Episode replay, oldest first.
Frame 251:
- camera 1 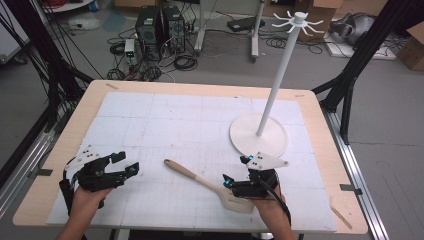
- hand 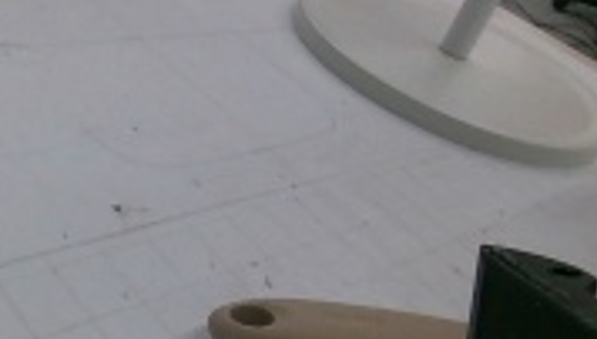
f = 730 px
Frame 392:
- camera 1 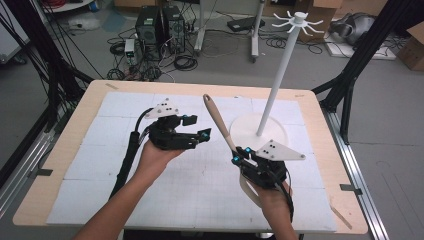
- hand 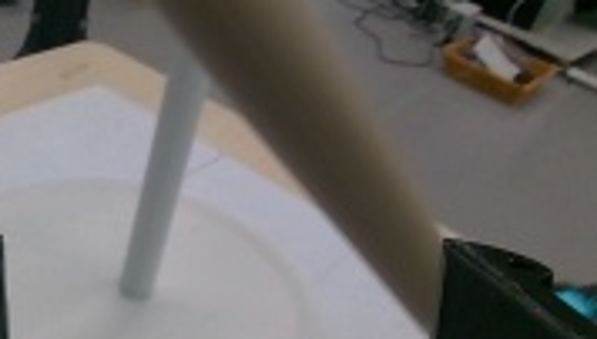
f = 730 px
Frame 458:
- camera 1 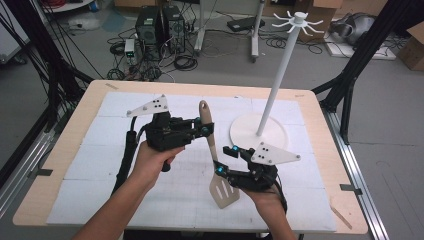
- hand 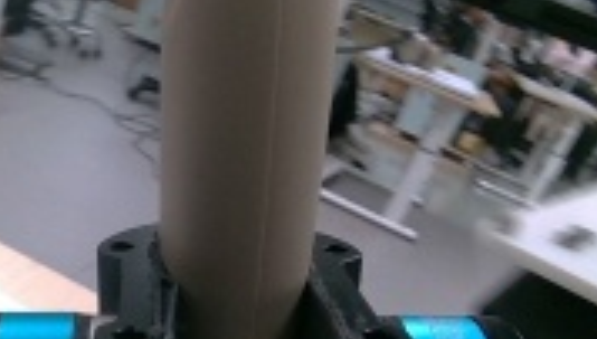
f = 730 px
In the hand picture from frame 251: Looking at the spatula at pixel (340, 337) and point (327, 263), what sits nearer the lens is the spatula at pixel (340, 337).
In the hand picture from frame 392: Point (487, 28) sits 3.267 m from the camera.
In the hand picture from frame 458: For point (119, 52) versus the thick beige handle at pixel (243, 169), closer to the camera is the thick beige handle at pixel (243, 169).
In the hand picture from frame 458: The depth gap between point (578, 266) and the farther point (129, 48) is 4.505 m.
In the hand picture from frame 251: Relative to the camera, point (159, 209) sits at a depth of 0.267 m.
